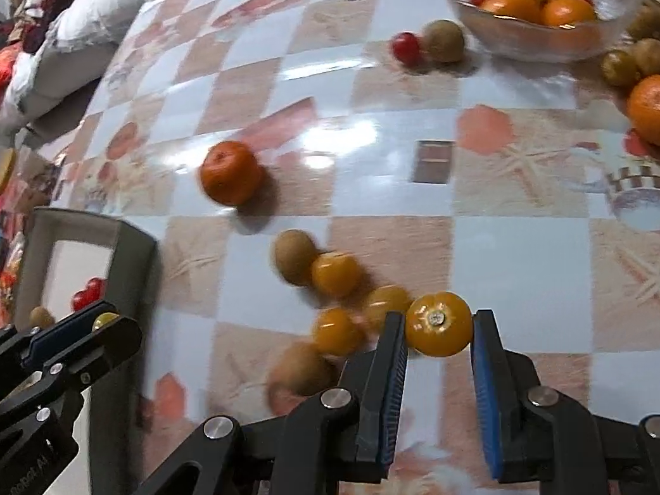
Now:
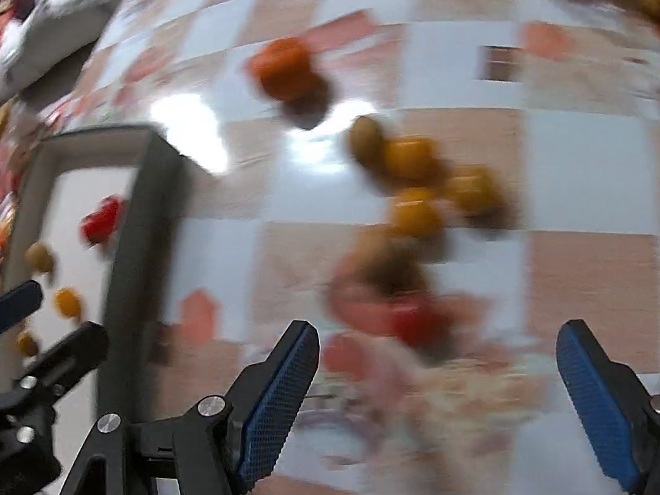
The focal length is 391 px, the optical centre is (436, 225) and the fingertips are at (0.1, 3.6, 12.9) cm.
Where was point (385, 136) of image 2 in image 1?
[316, 247]
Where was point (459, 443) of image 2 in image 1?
out of view
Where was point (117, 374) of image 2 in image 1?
[108, 439]
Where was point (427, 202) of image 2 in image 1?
[346, 323]
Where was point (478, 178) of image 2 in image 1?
[389, 304]
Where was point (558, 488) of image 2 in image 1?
out of view
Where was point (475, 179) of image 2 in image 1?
[386, 305]
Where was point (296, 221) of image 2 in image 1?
[242, 324]
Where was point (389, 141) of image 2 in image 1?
[318, 254]
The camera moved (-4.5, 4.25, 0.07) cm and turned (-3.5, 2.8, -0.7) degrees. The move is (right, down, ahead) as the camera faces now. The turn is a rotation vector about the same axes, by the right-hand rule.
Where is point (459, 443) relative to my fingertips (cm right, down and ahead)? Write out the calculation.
Same point in image 1: out of view, so can't triangulate
Depth by eye ≈ 14.6 cm
Right of the camera ≈ 1.0 cm
Down from the camera ≈ 9.2 cm
Offset = (right, down, depth) - fingertips = (1.0, 9.2, 14.6) - (0.1, 3.6, 12.9) = (0.9, 5.6, 1.7) cm
Between the fingers? no
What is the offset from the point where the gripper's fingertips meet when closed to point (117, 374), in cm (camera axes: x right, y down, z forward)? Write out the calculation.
Same point in image 1: (108, 439)
Lens distortion: too large to triangulate
Depth by eye ≈ 15.1 cm
Right of the camera ≈ -17.8 cm
Down from the camera ≈ 8.3 cm
Offset = (right, down, depth) - fingertips = (-17.8, 8.3, 15.1) - (0.1, 3.6, 12.9) = (-17.9, 4.7, 2.2) cm
Between the fingers? no
